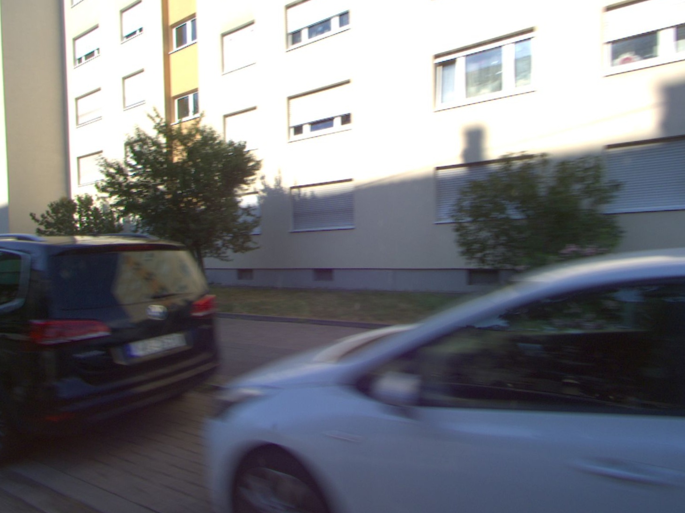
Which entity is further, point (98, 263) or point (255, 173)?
point (255, 173)

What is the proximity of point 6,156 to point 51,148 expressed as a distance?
6.35 ft

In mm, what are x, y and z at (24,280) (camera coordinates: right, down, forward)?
(-2320, 172, 3355)

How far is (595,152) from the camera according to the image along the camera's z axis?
32.0ft

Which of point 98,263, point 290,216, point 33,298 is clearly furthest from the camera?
point 290,216

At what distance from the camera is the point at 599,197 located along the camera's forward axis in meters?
9.54

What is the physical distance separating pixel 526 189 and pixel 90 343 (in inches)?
298

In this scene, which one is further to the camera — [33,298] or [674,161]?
[674,161]

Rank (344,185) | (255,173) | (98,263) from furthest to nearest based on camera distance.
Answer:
(344,185) → (255,173) → (98,263)

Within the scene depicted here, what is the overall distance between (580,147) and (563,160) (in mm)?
411

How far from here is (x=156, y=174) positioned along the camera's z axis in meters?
11.0

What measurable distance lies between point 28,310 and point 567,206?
7937 millimetres

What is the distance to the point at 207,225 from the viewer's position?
1132cm

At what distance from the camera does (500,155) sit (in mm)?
10856

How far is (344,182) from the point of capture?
13.6m

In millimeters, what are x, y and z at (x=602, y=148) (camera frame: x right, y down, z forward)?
(5454, -2187, 9654)

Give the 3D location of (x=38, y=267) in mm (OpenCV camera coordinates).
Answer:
(-2223, 77, 3355)

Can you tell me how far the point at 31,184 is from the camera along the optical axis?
71.7 ft

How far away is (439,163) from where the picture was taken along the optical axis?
462 inches

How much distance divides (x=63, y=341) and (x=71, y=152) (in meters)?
23.6

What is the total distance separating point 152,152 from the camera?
11287 mm

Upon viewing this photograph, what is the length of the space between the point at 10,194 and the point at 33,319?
22389mm

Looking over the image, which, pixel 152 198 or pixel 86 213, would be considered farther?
pixel 86 213
